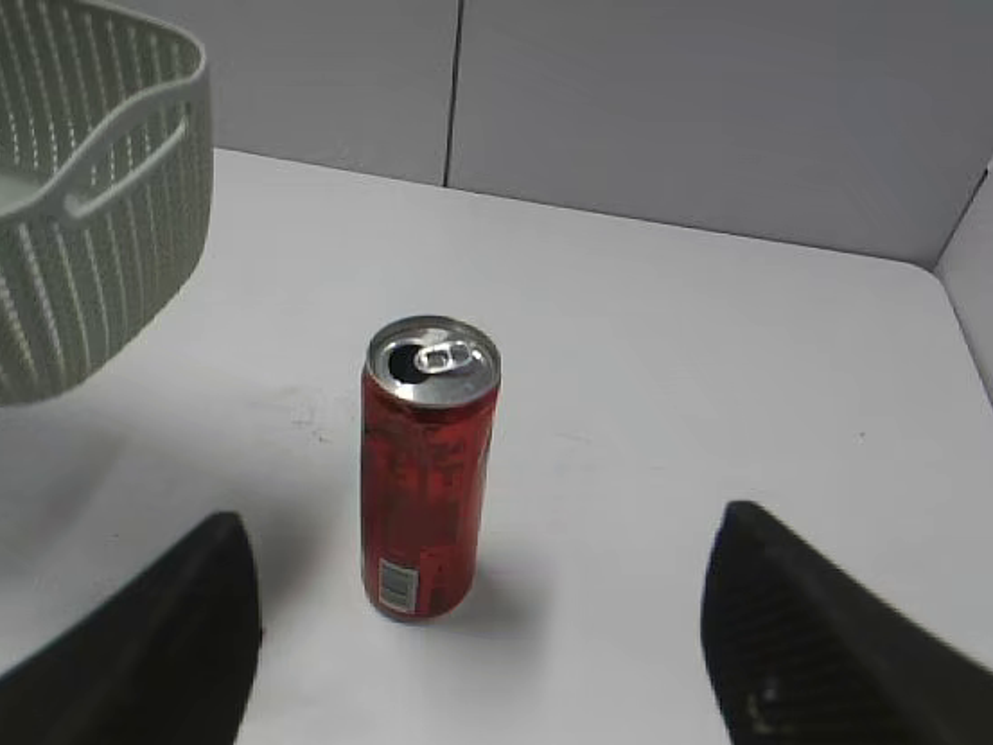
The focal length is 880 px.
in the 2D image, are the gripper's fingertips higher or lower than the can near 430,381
lower

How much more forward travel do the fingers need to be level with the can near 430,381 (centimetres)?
around 20.9 cm

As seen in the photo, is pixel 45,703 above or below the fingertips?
below

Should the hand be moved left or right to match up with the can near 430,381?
left

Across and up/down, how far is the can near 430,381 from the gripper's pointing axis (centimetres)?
1.8 cm left; 6.0 cm down

